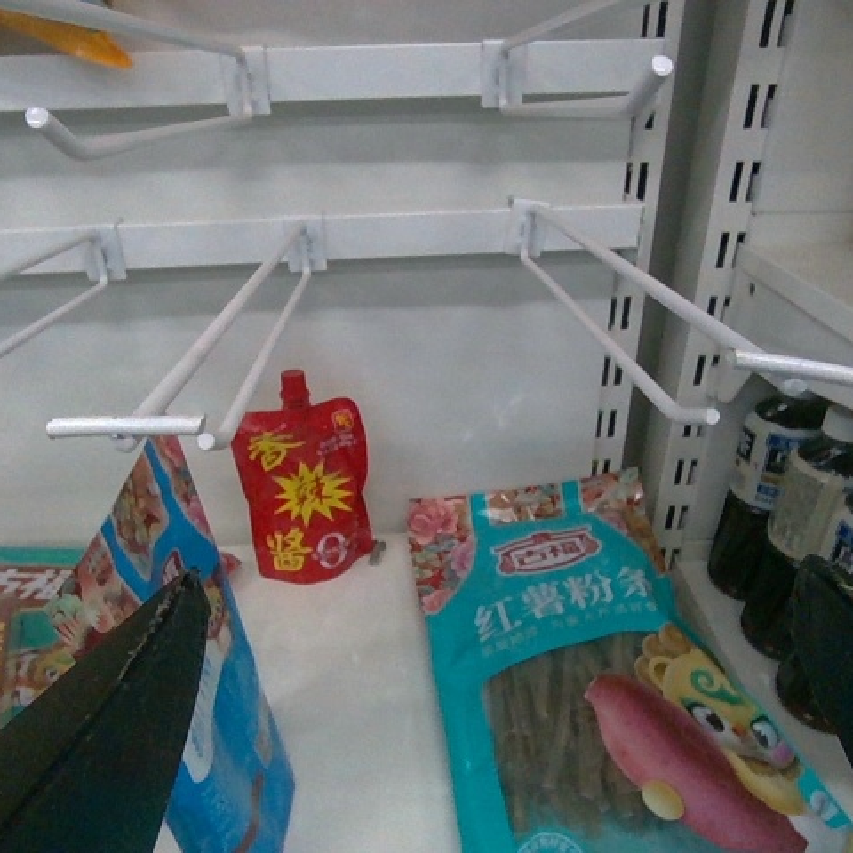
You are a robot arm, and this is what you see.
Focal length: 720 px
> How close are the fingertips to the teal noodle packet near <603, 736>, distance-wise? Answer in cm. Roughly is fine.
33 centimetres
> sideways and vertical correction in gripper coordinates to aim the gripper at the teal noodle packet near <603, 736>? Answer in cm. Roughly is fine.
right by 9 centimetres, down by 26 centimetres
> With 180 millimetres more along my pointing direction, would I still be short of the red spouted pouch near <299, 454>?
yep
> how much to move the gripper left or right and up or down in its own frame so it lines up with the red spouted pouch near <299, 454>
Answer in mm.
left by 103 millimetres, down by 202 millimetres
